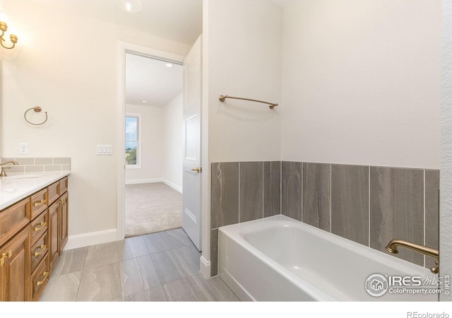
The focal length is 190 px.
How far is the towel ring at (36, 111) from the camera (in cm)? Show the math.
Opposite edges: (23, 116), (48, 116)
True size ≈ 25.4 cm
Size in the image = 48 - 23 = 25 px
Distance from the camera = focal length · true size / size in the image = 190 · 25.4 / 25 = 193.0 cm
